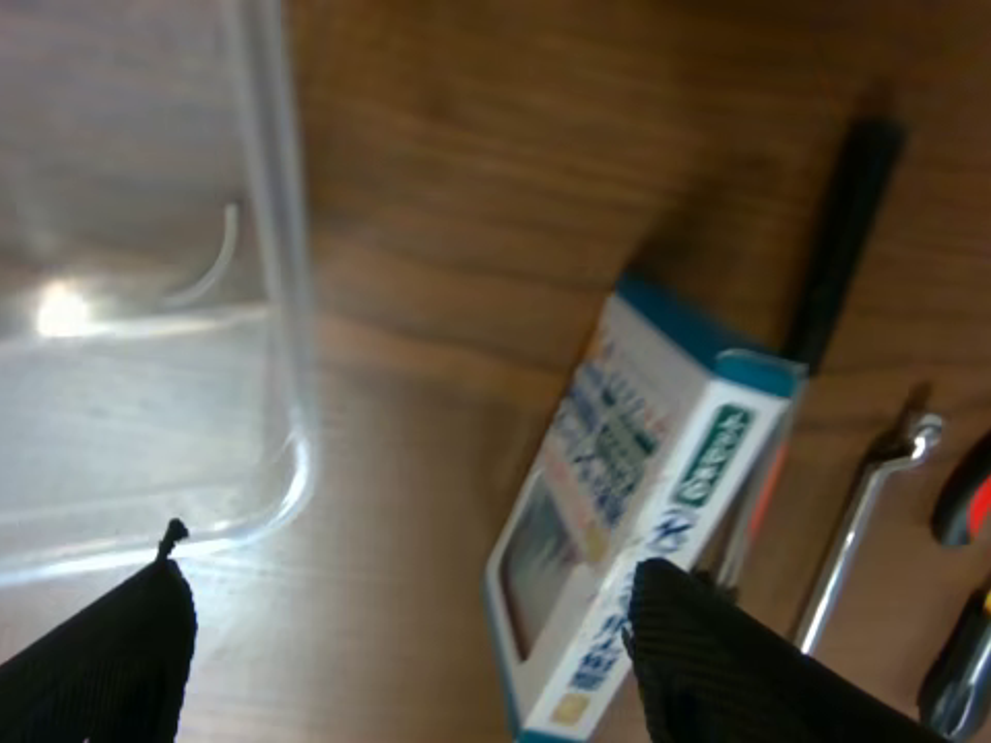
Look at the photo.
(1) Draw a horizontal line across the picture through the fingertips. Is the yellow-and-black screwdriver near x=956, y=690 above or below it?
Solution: Below.
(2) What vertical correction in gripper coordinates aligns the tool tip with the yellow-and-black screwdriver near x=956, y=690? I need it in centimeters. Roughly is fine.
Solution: 19cm down.
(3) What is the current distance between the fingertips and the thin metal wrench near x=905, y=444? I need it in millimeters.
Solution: About 252mm.
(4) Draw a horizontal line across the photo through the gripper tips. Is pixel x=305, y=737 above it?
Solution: No.
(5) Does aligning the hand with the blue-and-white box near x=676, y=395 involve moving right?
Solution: Yes.
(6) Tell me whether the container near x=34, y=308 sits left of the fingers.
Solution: Yes.
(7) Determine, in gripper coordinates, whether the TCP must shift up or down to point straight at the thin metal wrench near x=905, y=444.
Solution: Down.
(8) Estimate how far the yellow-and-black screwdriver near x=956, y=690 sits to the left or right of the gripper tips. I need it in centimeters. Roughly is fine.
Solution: 26cm to the right.
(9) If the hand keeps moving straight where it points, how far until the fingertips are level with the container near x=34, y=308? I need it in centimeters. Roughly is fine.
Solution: About 12cm.
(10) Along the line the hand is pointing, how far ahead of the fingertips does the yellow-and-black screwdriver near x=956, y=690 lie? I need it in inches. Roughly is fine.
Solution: About 6in.
